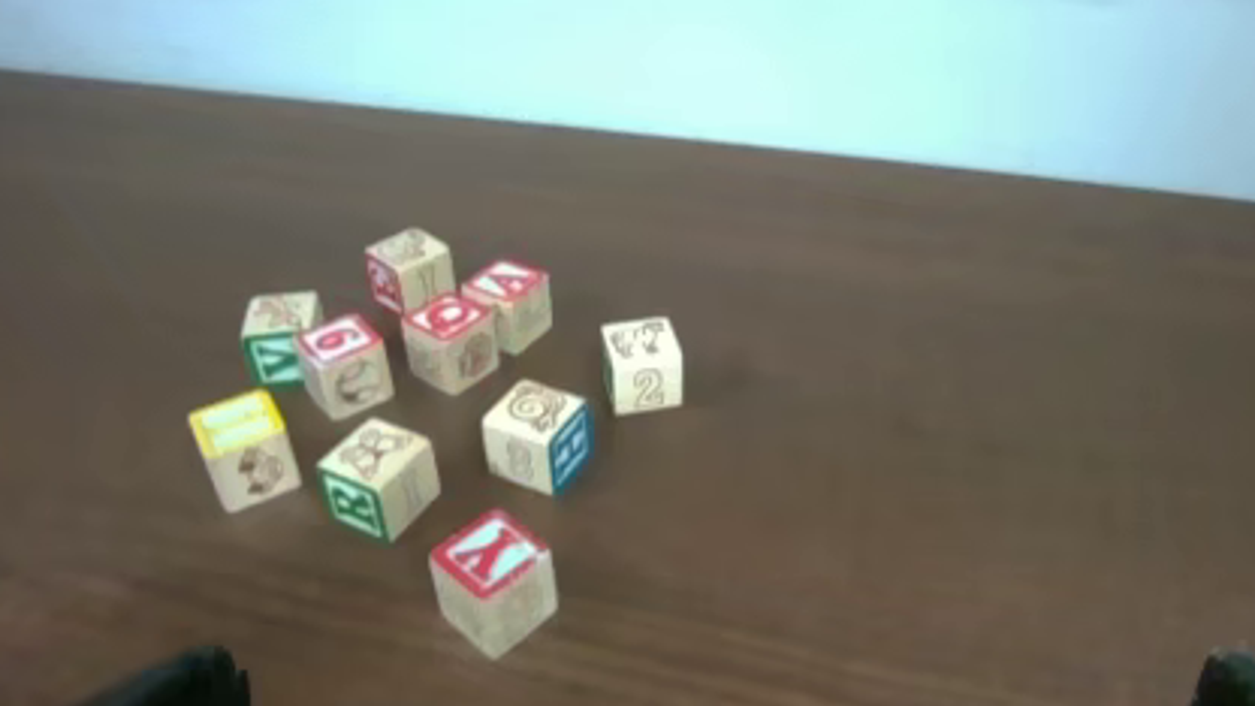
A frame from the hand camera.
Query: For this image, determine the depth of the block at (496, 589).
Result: 32 centimeters, roughly.
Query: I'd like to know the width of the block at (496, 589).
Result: Something like 4 centimeters.
